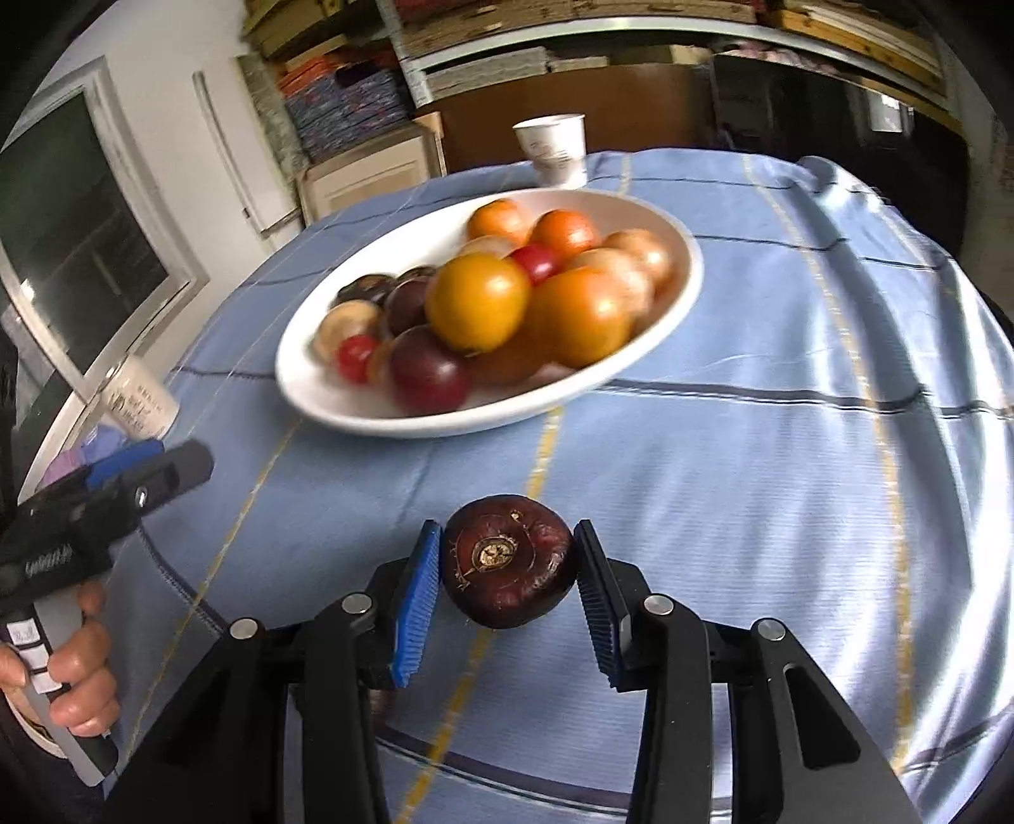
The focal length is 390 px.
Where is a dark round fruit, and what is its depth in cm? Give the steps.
Pixel: (508, 556)
Edge pixels: (442, 581), (572, 538)
Size in the image = √((572 - 442)² + (581 - 538)²) = 137 px
Physical size ≈ 4.1 cm
Depth = focal length × physical size / size in the image = 390 × 4.1 / 137 = 11.7 cm
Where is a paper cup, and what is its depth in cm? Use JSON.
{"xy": [551, 141], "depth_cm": 32.0}
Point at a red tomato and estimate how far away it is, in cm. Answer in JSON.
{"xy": [353, 353], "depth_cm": 19.0}
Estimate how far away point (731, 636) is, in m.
0.072
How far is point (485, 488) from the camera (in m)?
0.158
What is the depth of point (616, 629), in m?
0.074
